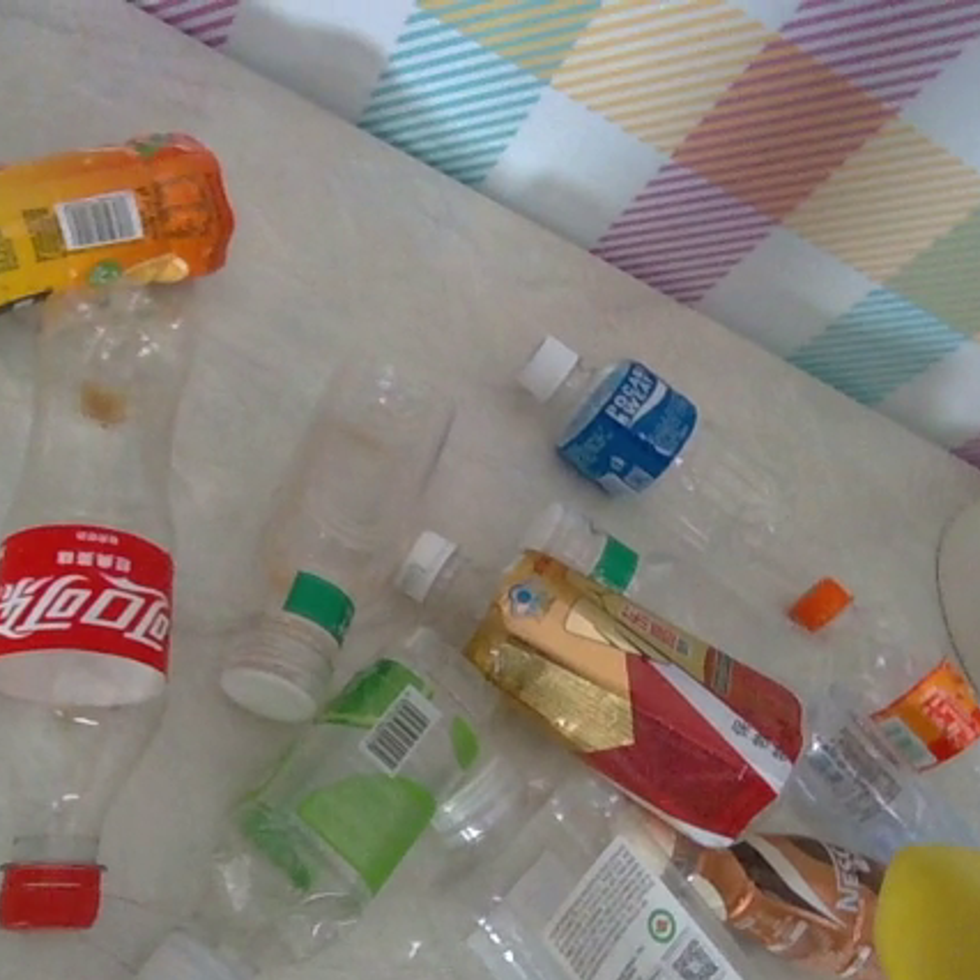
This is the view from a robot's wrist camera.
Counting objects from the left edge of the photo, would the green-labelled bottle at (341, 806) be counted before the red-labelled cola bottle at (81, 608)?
No
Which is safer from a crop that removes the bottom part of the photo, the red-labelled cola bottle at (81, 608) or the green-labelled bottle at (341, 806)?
The red-labelled cola bottle
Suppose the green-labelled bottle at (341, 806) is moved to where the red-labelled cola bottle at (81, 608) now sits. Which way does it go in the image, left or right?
Left
